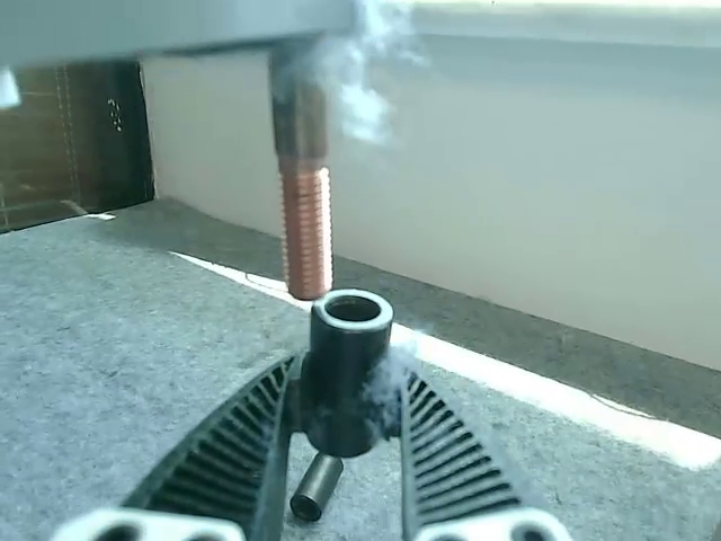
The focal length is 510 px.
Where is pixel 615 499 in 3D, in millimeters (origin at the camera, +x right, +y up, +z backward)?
(138, -131, -291)

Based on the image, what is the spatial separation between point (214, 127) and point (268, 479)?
0.65 metres

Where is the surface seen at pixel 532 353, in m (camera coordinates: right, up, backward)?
(0.135, -0.070, -0.431)

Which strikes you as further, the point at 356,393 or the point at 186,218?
the point at 186,218

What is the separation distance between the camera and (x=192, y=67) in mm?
652

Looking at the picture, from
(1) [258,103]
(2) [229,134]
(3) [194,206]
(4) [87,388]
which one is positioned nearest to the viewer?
(4) [87,388]

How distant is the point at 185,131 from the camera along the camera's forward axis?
0.70 m

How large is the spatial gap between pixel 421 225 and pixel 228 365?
25.1 centimetres

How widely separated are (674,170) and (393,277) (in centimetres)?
28.0

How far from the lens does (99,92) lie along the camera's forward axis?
0.69 meters

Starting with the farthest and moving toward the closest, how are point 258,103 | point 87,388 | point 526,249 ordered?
point 258,103 > point 526,249 > point 87,388

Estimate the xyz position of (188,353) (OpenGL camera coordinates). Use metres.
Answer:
(-0.145, -0.065, -0.401)

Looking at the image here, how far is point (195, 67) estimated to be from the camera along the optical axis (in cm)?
65.0

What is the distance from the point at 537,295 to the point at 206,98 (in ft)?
1.56

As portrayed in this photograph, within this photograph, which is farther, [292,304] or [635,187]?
[292,304]

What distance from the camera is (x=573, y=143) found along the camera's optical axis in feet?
1.41

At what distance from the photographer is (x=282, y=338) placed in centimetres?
42.8

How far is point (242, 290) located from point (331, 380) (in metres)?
0.41

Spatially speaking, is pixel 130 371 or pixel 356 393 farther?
pixel 130 371

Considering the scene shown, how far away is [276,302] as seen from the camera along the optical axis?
0.49 meters

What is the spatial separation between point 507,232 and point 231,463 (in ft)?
1.43

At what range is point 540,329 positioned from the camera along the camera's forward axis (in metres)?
0.47

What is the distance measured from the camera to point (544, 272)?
47.9 cm
